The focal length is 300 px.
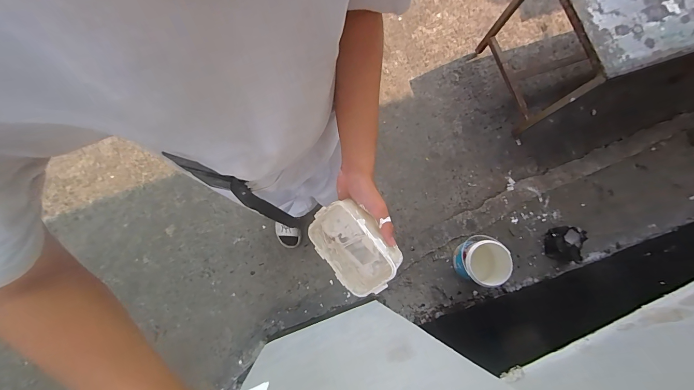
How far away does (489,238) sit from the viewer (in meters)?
1.336

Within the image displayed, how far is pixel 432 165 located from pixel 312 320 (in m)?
0.952

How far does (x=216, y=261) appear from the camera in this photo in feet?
4.760

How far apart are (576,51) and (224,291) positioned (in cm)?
214.2

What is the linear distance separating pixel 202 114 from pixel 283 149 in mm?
131

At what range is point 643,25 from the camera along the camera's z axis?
1.064 meters

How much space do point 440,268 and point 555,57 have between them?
1.278 metres

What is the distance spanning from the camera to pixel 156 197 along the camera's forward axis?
1.515m

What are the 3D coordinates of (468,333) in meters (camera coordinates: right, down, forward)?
(0.523, 0.597, 1.312)

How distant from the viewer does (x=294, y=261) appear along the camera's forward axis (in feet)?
4.754

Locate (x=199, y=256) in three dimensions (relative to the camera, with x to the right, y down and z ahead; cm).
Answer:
(-70.9, 29.5, 146.5)

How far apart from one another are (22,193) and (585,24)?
4.849ft

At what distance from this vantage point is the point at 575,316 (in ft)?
4.013

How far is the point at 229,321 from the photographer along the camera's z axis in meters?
1.450

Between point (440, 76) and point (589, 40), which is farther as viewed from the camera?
point (440, 76)

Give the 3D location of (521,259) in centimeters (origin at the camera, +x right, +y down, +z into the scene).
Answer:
(82.5, 30.5, 144.2)

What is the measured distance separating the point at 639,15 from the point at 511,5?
422 mm

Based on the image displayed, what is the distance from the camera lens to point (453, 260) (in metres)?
1.425

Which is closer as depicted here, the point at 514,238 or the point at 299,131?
the point at 299,131

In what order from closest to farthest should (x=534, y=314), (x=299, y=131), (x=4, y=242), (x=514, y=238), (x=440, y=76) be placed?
(x=4, y=242) < (x=299, y=131) < (x=534, y=314) < (x=514, y=238) < (x=440, y=76)

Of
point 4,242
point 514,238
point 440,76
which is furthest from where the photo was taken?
point 440,76

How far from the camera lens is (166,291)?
144.0cm

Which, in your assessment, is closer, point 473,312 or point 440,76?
point 473,312
